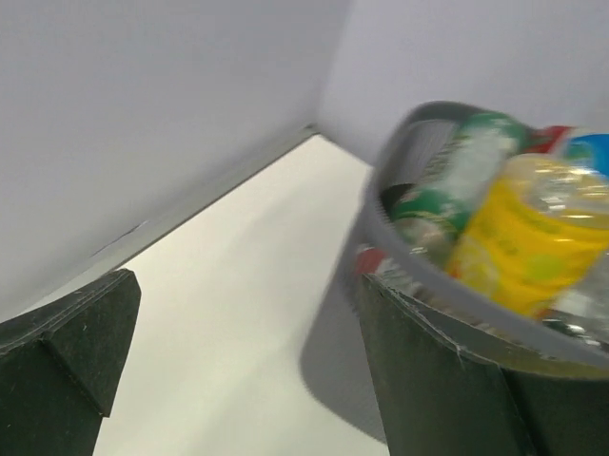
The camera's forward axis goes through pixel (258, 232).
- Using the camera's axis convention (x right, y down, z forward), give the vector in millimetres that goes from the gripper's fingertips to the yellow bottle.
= (155, -23, 62)
